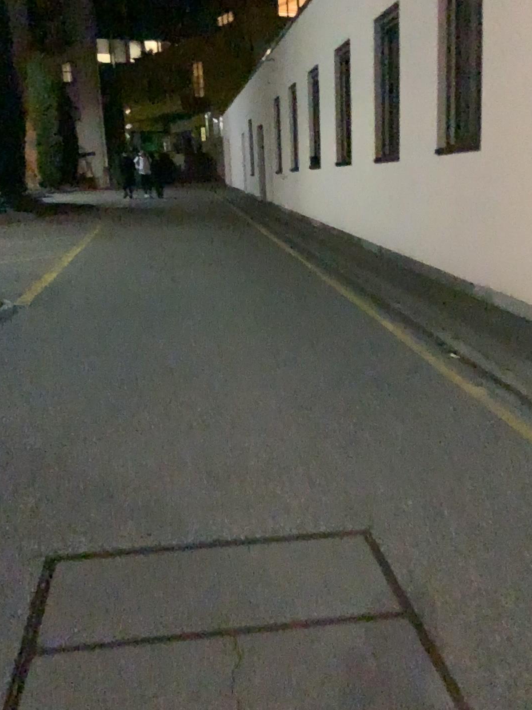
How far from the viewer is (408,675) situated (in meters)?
2.17

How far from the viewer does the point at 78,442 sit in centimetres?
397

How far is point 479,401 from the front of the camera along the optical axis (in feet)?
14.9

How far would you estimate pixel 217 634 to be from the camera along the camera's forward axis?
7.80 feet

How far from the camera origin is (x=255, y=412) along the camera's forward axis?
4.38 meters

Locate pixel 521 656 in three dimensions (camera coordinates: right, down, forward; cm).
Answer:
(72, 85, 223)

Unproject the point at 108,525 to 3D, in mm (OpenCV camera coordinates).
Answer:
(-610, 661, 3092)

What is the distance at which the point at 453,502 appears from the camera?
3.23 meters

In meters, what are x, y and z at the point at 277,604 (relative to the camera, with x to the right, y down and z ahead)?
(0.04, 0.79, 2.53)

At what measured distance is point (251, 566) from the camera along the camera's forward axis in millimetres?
2763

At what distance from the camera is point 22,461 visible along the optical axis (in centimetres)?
374

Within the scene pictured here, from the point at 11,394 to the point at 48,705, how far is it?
2.93m

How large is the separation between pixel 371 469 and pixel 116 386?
1.92 metres

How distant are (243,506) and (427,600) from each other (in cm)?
96

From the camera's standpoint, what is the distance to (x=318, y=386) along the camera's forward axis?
482cm

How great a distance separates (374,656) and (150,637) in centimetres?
66
